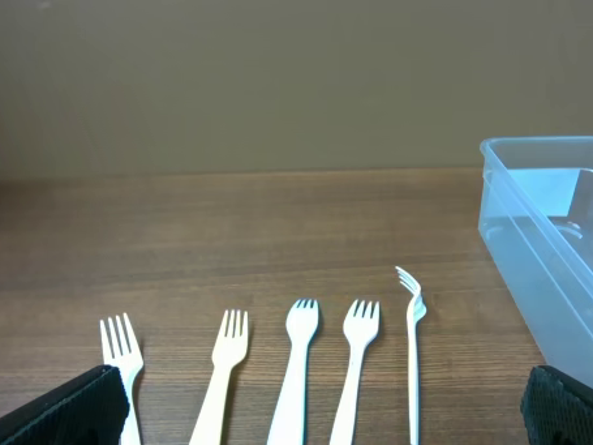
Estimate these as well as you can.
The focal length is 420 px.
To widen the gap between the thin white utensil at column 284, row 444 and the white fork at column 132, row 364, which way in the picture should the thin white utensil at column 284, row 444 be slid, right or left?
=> Right
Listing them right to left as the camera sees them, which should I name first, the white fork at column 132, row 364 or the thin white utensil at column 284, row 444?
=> The thin white utensil
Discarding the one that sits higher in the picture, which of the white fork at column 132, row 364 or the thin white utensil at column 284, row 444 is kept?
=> The thin white utensil
